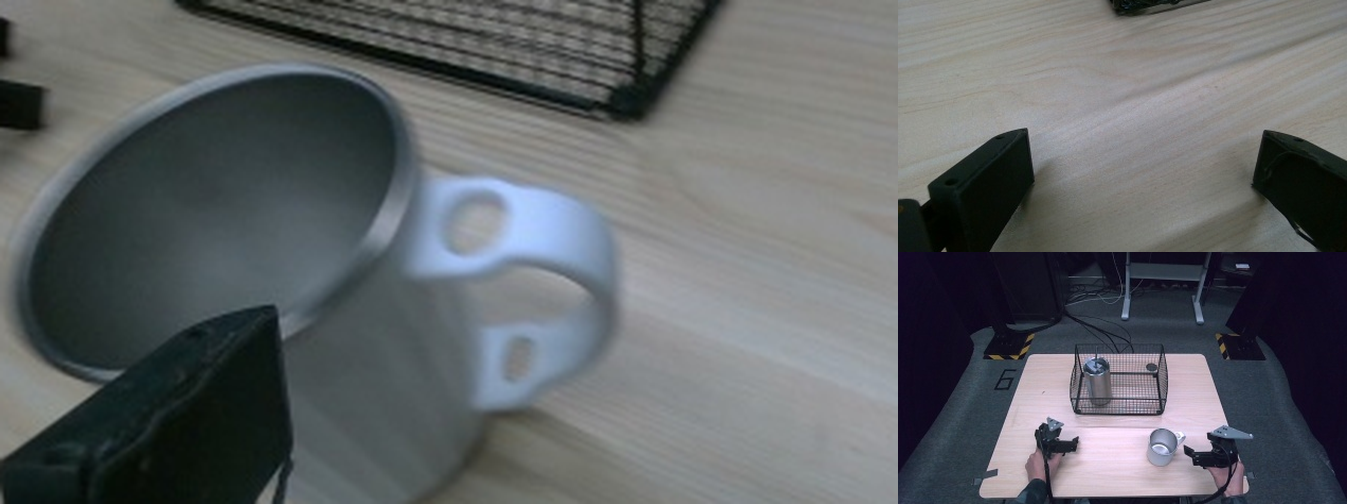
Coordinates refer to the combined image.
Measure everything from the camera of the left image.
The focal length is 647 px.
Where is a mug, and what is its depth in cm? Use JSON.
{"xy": [262, 271], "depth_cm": 17.2}
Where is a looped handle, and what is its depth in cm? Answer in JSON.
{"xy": [525, 288], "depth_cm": 23.4}
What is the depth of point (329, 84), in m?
0.154
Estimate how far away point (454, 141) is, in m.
0.285
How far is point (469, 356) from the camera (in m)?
0.177
